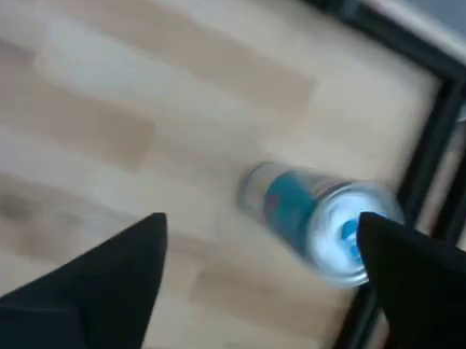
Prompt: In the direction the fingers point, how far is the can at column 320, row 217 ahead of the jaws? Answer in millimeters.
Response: 55 millimeters.

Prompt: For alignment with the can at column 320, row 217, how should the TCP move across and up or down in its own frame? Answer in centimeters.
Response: Right 3.0 centimeters / down 2.5 centimeters.

